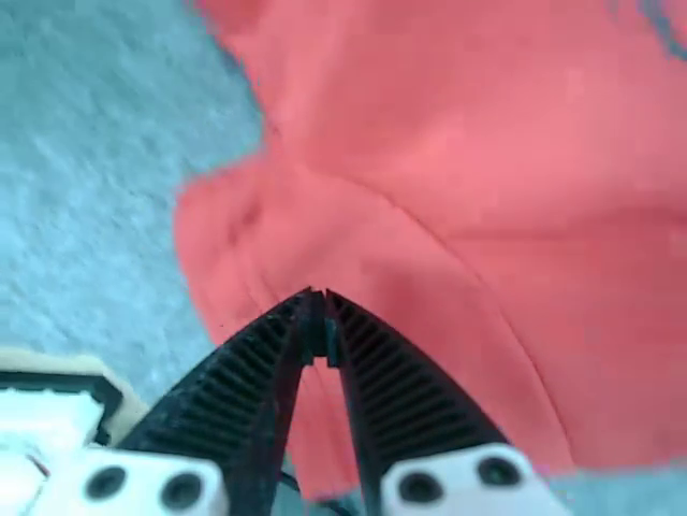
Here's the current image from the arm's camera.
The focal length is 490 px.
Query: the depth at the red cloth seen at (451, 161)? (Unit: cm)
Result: 13.5 cm.
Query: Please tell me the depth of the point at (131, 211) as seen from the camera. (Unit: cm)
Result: That's 15.2 cm.
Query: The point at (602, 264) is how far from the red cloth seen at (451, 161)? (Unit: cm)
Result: I get 5.8 cm.
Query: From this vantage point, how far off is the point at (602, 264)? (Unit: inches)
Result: The camera is 5.8 in from the point at (602, 264).
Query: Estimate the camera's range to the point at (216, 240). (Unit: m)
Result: 0.155 m or so.
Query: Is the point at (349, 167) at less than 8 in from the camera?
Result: yes
